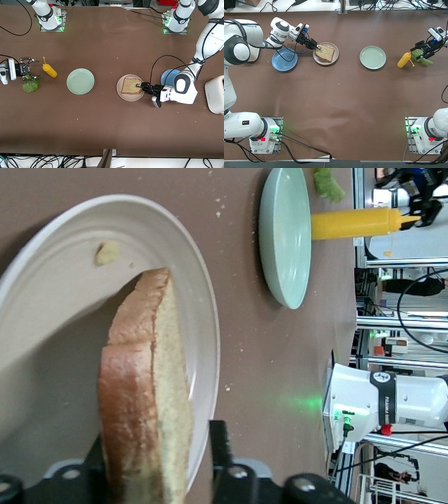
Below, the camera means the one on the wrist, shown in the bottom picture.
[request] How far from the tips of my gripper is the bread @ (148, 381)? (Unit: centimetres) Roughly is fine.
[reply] about 6cm
